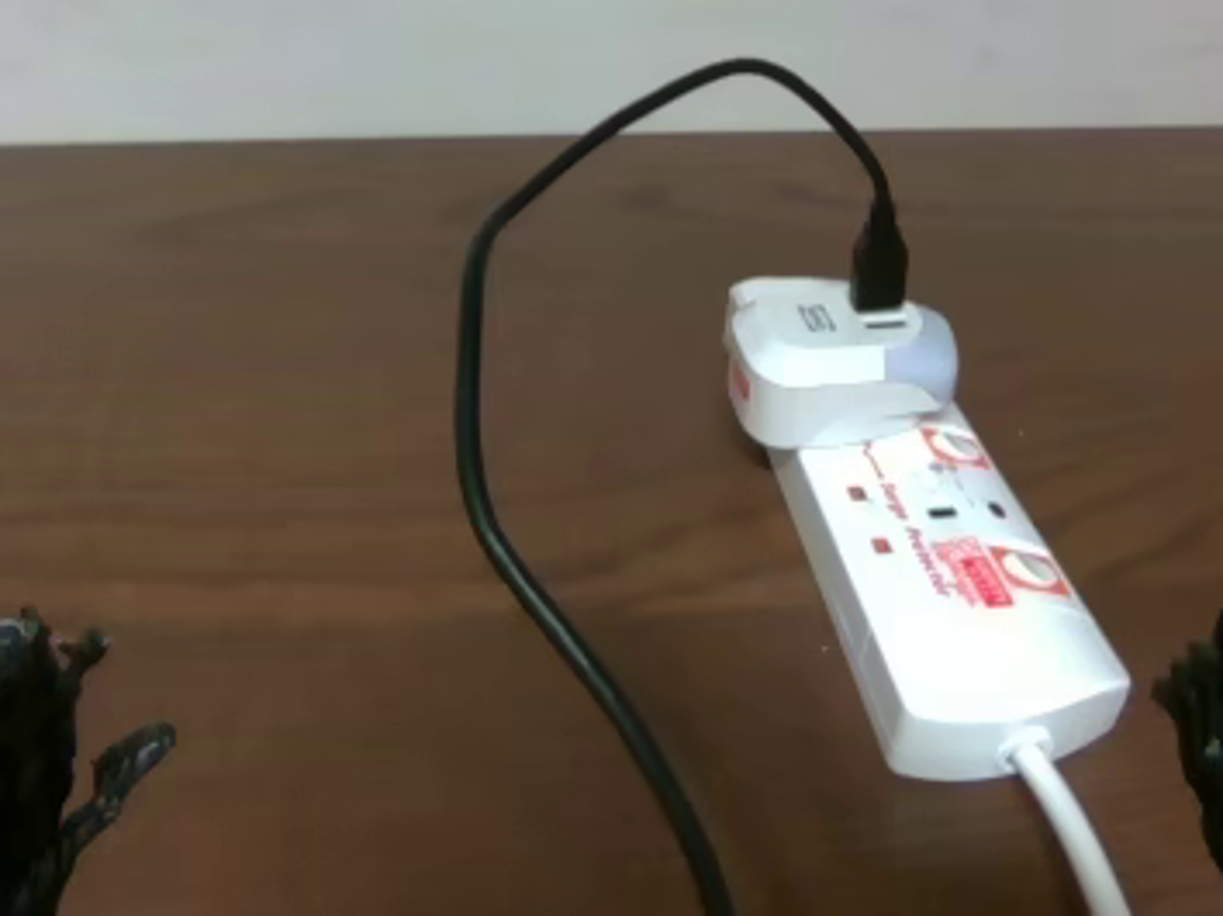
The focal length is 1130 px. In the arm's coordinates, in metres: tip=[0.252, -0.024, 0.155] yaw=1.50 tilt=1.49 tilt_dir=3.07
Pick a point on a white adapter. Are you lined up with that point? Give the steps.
White adapter: pixel (834, 364)
Going straight down, the gripper lands: below the image
Error right in the image ≈ 0.067 m
Error up in the image ≈ 0.225 m
Image right, in the arm's axes = (cos(yaw), sin(yaw)) = (cos(1.50), sin(1.50)) = (0.071, 0.997)
Image up, in the arm's axes = (-sin(yaw), cos(yaw)) = (-0.997, 0.071)
Move = error right * image right + error up * image up = 0.067 * (0.071, 0.997) + 0.225 * (-0.997, 0.071) = (-0.220, 0.083) m
Goal = tip + move = (0.252, -0.024) + (-0.220, 0.083) = (0.032, 0.059) m
Distance to move = sqrt((-0.220)^2 + 0.083^2) = 0.235 m
Lined up (within 0.02 m)? 0.235 >= 0.02, so no
